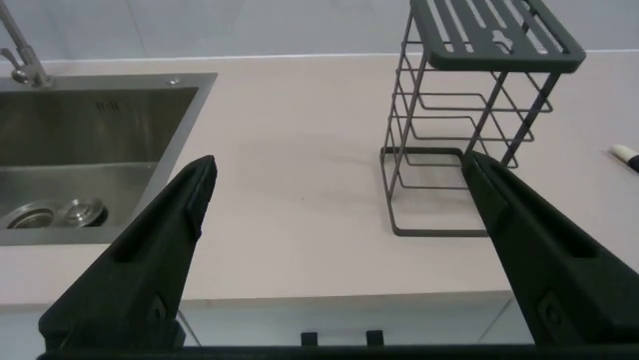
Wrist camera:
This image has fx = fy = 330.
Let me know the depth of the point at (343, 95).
about 22.8 inches
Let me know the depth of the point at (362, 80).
about 24.5 inches
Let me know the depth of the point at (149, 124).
about 25.4 inches
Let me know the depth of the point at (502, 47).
about 9.4 inches
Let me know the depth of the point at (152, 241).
about 3.4 inches
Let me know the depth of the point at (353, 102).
about 22.0 inches
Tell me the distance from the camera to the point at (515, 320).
about 14.2 inches
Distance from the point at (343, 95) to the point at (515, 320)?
about 16.6 inches
